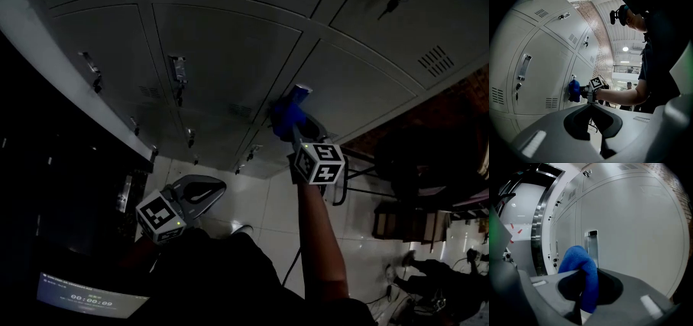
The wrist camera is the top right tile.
Q: How far away from the viewer does pixel <613, 48> sit (inches)? Roughly is fine. Format: JSON
A: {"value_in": 147}
Q: quick check: pixel <590, 95> or pixel <594, 61> closer to cam? Format: JSON
A: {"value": "pixel <590, 95>"}
Q: Estimate the camera's range to the cloth at <574, 90>. (in inches) Roughly is fine. Format: JSON
A: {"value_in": 10}
Q: whether the door at <546, 79> is farther from the viewer than pixel <558, 100>
Format: JSON
A: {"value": false}
Q: The cloth at <574, 90> and the door at <546, 79>: distance (inches)? Roughly is fine. Format: JSON
A: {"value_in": 6}
